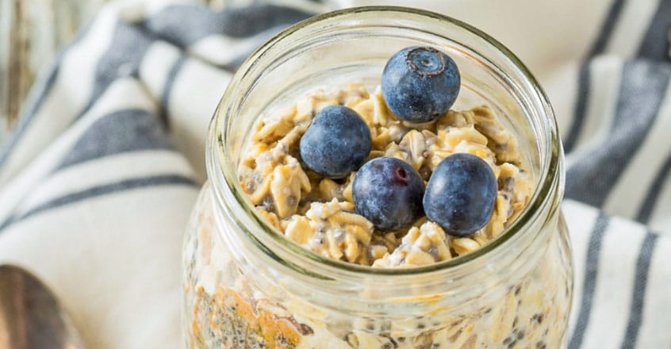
Is the jar rim small enough across to fit a 4 centimetres opening? Answer yes or no.
=> No
Jaw opening for the blueberry at (461, 194)? (in centimeters)
=> 1.7 centimetres
